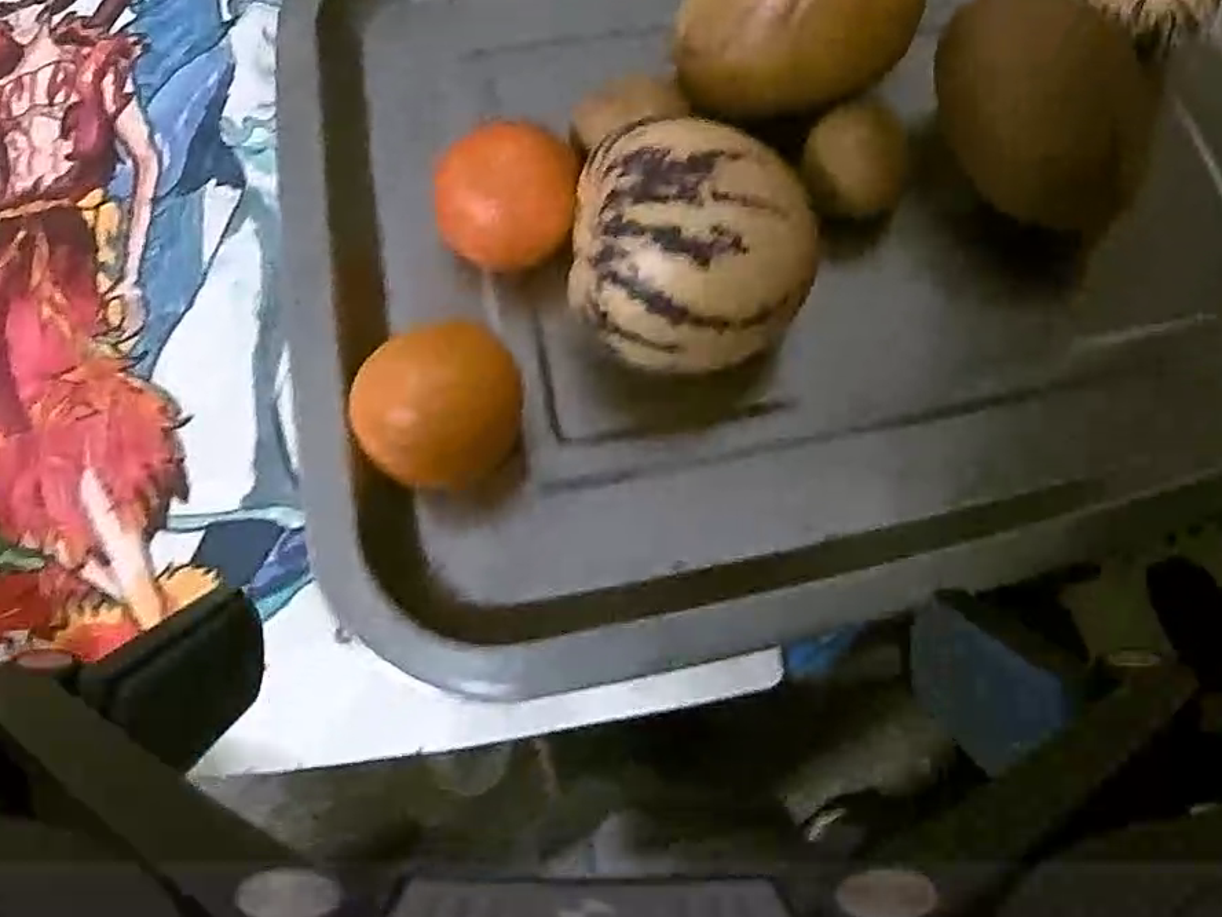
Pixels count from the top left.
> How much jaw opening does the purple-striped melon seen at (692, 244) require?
Probably around 4.9 cm.
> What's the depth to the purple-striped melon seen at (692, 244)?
I'd say 18.7 cm.
